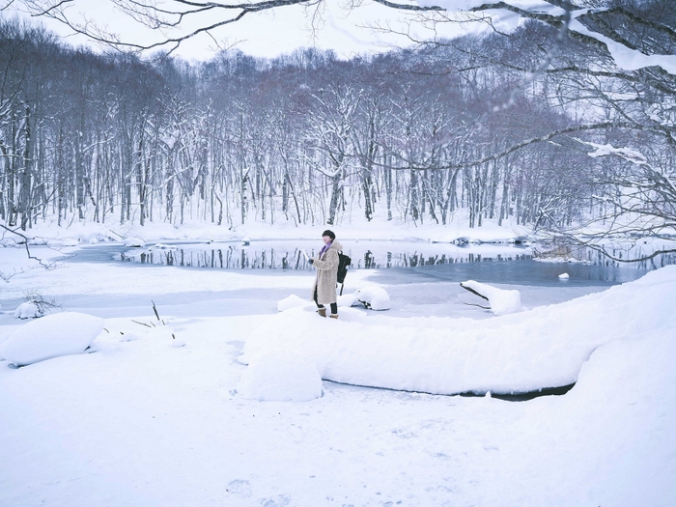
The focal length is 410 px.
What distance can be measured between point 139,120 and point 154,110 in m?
1.38

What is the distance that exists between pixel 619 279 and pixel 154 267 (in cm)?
1801

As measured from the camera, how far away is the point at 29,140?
23.5 metres

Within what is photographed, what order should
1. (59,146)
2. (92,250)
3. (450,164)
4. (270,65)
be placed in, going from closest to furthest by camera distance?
(450,164) → (92,250) → (59,146) → (270,65)

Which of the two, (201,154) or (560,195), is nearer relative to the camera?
(560,195)

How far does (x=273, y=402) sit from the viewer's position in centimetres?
450

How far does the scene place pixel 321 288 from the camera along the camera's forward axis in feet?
22.7

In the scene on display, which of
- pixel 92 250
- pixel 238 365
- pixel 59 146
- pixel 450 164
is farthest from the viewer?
pixel 59 146

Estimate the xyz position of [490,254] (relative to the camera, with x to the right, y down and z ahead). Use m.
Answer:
(8.88, 0.06, 23.98)

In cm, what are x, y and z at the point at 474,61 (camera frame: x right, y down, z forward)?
(131, -184, 393)

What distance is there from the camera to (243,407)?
14.2 ft

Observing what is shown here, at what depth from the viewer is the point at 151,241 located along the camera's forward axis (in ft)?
93.2

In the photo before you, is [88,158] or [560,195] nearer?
[560,195]

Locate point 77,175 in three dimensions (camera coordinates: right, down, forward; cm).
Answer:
(-1985, -597, 3133)

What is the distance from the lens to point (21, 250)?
20.8 meters

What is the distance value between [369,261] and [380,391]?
15.3 m

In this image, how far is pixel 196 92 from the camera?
40.4 meters

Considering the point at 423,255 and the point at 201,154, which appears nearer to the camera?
the point at 423,255

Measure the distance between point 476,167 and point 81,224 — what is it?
3197cm

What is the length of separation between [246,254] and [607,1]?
20762mm

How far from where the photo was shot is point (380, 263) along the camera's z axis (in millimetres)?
19812

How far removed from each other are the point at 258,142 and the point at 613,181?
33053 millimetres

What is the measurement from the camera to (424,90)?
1045 inches
